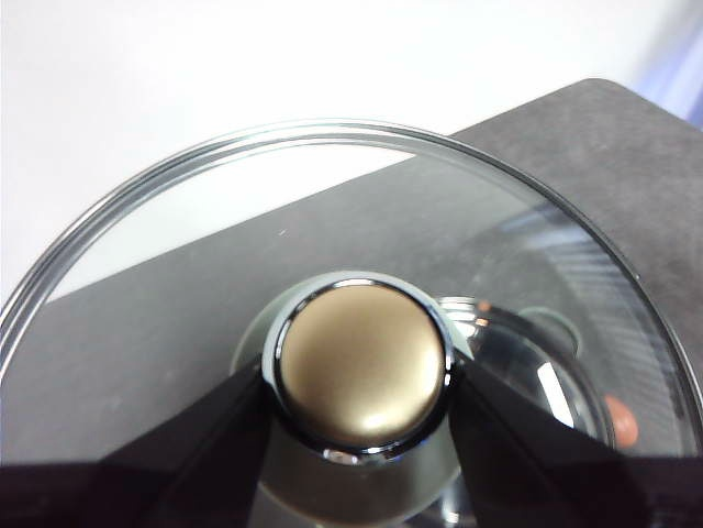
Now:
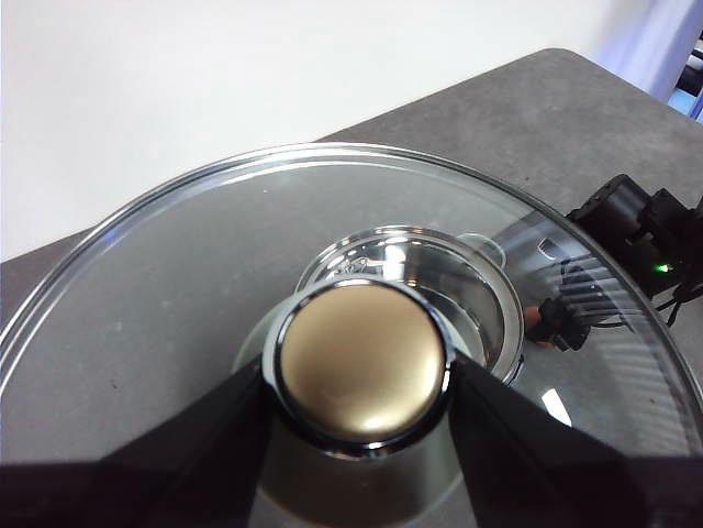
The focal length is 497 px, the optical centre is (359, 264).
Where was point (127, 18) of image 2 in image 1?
[131, 53]
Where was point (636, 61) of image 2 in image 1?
[679, 91]
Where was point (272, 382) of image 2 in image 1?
on the gripper
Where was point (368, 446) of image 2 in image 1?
moved
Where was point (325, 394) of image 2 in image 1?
moved
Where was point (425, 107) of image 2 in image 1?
[458, 144]
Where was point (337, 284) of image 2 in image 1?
moved
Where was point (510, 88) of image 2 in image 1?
[551, 123]
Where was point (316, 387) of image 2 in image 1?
moved
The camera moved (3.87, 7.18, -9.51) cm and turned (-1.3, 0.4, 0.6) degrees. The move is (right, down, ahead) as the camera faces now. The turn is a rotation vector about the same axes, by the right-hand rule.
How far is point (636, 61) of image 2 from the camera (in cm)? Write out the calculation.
In image 1: (679, 91)
Lens distortion: small
Corrected for the turn = (679, 91) rotated by (1.3, -0.4, -0.6) degrees = (675, 76)
Shift in x = 675 - 636 = 39 px
Pixels from centre = 675 - 359 = 316 px
Depth = (focal length * move right - pixels from centre * move ahead) / shift = (497 * 3.87 - 316 * (-9.51)) / 39 = (1923.39 - (-3005.16)) / 39 = 4928.55 / 39 = 126.4 cm
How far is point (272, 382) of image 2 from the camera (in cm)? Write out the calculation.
In image 1: it moves with the camera, so can't triangulate
Depth by eye ~ 11.0 cm
